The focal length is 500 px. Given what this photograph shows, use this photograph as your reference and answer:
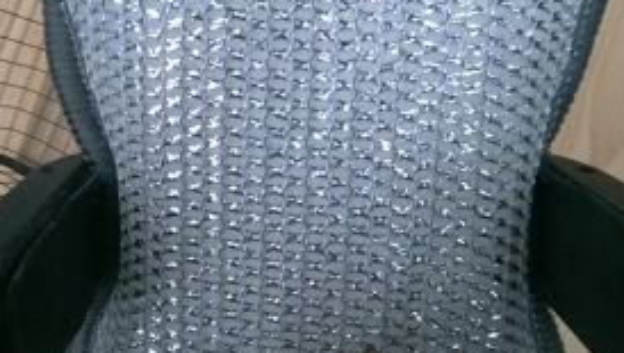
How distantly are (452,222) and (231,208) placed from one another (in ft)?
0.114

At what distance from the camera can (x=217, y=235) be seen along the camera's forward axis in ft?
0.255

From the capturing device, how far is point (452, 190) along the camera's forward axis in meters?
0.080

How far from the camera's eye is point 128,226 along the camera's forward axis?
79 mm

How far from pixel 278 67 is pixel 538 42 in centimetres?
3.9

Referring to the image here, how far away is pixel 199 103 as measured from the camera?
74 mm

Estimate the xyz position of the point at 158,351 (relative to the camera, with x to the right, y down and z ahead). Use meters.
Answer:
(-0.025, 0.029, 0.081)

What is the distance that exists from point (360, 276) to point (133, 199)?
39 mm

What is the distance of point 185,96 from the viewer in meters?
0.073

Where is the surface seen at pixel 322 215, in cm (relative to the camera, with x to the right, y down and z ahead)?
(0.1, 0.6, 7.9)

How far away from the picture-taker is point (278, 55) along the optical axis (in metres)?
0.073

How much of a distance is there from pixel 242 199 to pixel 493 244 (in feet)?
0.135

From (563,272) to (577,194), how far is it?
0.013 metres

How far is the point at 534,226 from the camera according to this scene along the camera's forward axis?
8.7cm

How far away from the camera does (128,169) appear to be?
76 millimetres

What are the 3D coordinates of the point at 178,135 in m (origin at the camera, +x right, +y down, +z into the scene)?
(-0.021, -0.006, 0.074)

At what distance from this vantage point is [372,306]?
83 millimetres
